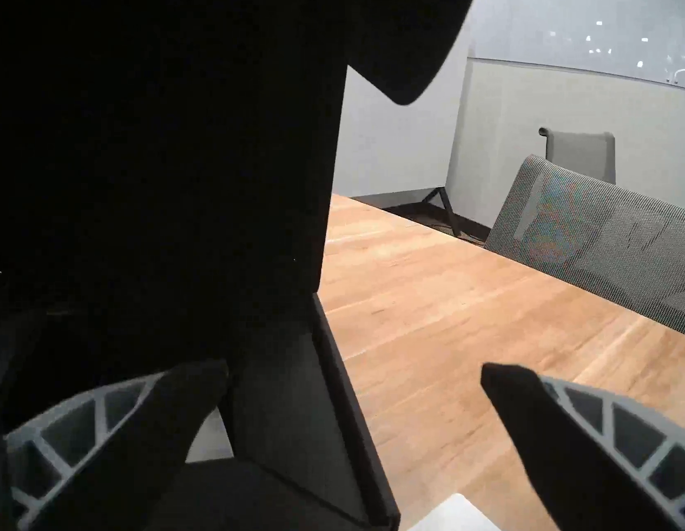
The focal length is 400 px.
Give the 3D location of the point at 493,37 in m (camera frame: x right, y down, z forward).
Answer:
(0.979, -1.487, 2.425)

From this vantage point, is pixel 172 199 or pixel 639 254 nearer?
pixel 172 199

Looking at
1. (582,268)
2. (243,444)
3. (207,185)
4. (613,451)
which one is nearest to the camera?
(613,451)

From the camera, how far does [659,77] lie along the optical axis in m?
1.73

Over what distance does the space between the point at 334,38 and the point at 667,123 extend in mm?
2349

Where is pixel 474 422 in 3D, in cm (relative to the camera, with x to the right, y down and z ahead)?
(12.6, 15.1, 37.3)

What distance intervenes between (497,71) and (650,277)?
2.28m

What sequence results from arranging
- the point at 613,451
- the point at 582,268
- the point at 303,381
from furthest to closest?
the point at 582,268 > the point at 303,381 > the point at 613,451

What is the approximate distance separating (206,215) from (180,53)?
0.09 m

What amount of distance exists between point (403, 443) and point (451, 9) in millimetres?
338

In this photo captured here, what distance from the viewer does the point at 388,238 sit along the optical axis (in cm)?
78.4

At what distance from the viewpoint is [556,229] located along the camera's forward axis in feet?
2.52

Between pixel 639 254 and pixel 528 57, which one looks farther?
pixel 528 57

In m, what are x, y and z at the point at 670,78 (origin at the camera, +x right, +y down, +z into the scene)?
(1.629, -0.925, 1.682)

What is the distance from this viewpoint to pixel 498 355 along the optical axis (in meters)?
0.47

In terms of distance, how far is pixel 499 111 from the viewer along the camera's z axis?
99.24 inches

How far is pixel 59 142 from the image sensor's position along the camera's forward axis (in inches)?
7.96

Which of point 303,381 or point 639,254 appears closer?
point 303,381

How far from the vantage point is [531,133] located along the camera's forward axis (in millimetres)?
2384

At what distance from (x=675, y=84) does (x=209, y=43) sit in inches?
94.35

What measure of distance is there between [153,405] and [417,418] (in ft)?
1.10

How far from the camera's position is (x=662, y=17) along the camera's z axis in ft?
5.33

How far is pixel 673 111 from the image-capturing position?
1711mm
